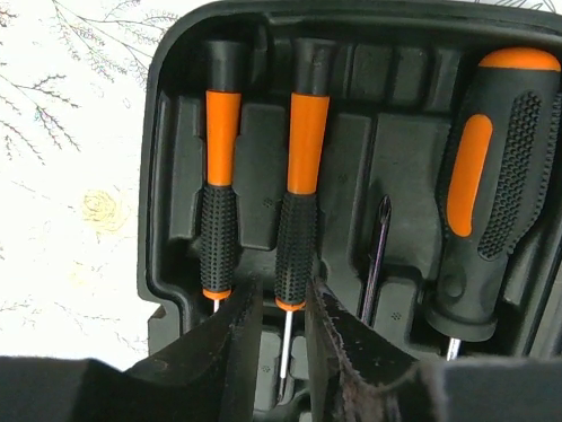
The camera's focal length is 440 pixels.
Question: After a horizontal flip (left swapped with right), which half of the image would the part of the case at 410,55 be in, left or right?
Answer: left

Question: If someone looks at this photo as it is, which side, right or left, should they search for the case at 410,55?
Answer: right

